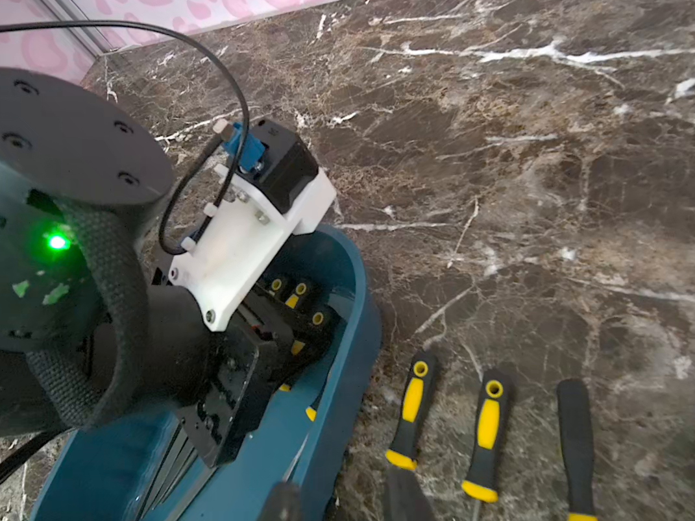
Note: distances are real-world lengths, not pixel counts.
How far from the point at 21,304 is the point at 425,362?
7.97 inches

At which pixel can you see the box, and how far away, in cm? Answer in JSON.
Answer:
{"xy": [76, 515], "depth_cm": 26.8}

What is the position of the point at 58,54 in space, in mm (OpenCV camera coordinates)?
(-497, -330, 721)

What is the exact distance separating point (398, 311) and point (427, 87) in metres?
0.196

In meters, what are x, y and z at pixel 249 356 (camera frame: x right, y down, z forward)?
(-0.046, 0.041, 0.199)

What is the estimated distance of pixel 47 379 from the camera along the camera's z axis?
147 mm

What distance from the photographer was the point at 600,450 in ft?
0.725

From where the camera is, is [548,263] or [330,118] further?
[330,118]

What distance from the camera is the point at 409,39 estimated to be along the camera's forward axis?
0.423 meters

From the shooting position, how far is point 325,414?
20.9 cm

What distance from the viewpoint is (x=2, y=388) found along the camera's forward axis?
141 mm

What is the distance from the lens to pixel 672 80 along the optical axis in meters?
0.296

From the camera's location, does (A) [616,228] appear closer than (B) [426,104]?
Yes

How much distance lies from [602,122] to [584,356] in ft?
0.505

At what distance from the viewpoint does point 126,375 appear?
0.500ft

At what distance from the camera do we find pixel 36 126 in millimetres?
117

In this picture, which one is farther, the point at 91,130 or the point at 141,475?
the point at 141,475

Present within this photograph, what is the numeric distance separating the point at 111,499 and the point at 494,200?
323 mm
